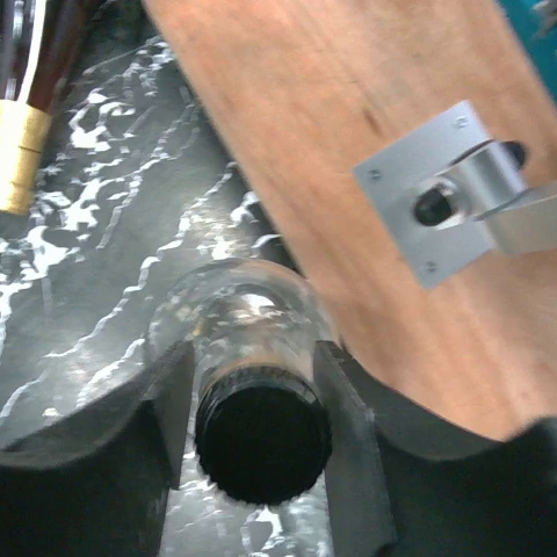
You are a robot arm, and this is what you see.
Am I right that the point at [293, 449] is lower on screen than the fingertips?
Yes.
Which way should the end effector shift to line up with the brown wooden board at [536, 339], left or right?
Right.
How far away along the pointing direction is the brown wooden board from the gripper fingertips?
12 cm.
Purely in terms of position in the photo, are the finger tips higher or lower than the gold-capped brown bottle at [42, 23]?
Lower.
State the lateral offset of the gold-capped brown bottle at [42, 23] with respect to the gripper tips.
Left by 12 cm.
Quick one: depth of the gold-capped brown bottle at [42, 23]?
29 cm.
